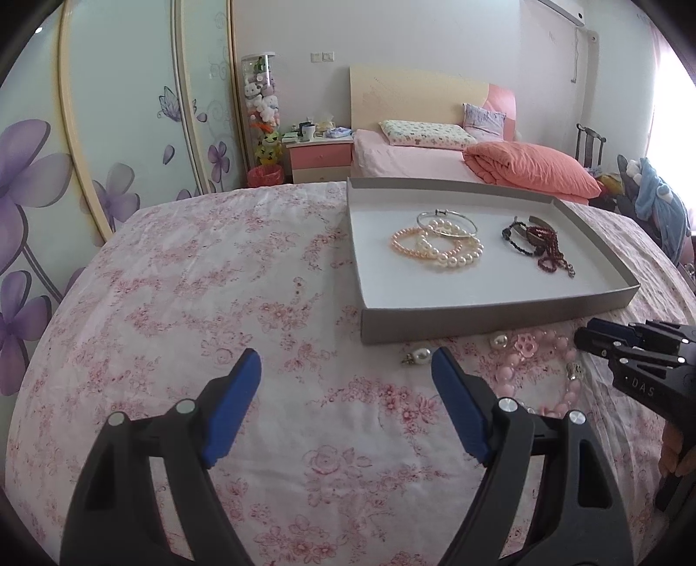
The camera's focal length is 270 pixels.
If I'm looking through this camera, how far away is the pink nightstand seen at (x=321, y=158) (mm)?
1723 millimeters
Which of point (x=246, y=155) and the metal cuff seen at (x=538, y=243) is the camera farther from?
Point (x=246, y=155)
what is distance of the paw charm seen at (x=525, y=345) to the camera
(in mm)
156 millimeters
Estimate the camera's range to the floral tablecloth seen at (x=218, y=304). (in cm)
20.1 centimeters
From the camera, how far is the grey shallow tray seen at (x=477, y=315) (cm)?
15.5 centimeters
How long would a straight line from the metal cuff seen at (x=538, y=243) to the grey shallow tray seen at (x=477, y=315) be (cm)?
17.8 centimeters
